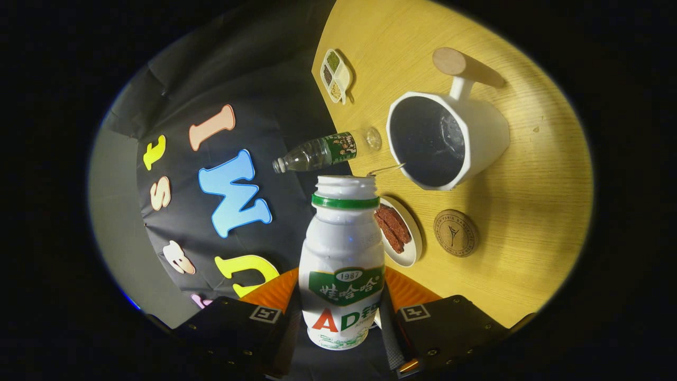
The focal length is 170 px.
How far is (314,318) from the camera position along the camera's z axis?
9.4 centimetres

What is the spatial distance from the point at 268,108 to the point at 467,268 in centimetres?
86.0

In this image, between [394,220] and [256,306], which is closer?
[256,306]

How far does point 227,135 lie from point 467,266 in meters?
0.896

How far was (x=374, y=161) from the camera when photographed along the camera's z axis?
410 millimetres

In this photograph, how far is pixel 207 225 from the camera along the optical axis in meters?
0.575

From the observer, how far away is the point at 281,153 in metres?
0.616

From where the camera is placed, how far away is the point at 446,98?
0.077m

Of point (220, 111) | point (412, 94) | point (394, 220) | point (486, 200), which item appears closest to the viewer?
point (412, 94)

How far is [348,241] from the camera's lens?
90mm

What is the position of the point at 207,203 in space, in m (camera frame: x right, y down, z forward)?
(-0.585, 0.033, 0.573)

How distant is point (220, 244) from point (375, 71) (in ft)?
2.783

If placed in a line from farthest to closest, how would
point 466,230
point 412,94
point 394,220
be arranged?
1. point 394,220
2. point 466,230
3. point 412,94

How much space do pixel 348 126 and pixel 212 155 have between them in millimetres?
587

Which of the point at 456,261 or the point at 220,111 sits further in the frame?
the point at 220,111

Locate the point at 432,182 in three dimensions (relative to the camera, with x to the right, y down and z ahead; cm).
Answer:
(7.0, -1.3, 12.4)

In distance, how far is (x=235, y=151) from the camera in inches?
22.99

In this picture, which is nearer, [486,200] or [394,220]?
[486,200]

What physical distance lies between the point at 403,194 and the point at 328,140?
192 millimetres

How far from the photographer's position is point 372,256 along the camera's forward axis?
0.094m

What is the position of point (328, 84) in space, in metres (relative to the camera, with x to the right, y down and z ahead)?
(-0.044, -0.369, 0.398)

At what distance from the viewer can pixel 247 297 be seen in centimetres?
7.7

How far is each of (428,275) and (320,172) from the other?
52.9cm
